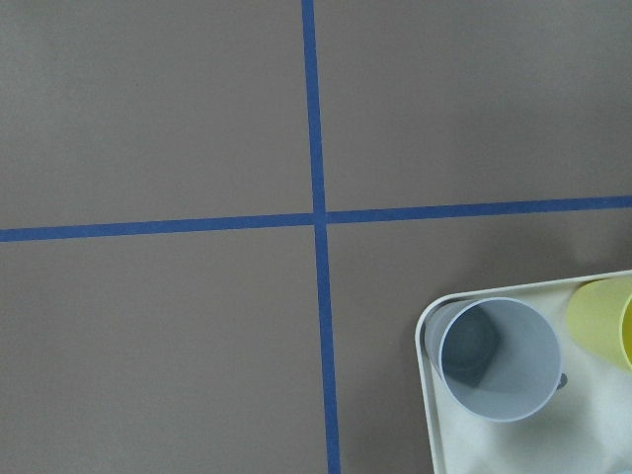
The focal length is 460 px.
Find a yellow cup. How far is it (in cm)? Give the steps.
Location: (599, 306)
Edge pixels: (599, 280), (599, 355)
Size in pixels = 355 - 280 = 75 px
Actual size: about 5.4 cm
Distance = focal length * actual size / size in pixels = 460 * 5.4 / 75 = 33.1 cm
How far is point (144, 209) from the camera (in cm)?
37.0
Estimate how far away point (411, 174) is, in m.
0.373
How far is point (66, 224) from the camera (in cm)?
36.9
